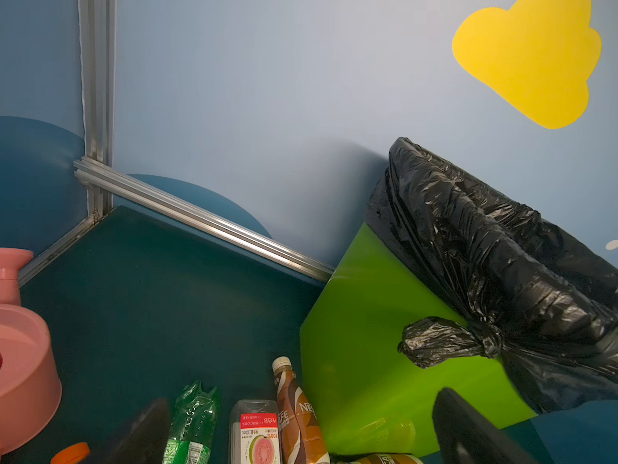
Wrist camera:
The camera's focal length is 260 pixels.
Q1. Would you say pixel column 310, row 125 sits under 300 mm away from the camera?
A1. No.

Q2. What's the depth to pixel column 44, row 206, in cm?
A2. Pixel column 44, row 206 sits about 41.6 cm away.

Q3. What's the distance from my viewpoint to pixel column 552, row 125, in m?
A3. Looks like 0.458 m.

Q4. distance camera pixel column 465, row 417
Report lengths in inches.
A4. The camera is 2.9 in from pixel column 465, row 417.

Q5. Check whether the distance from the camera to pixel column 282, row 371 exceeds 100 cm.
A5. No.

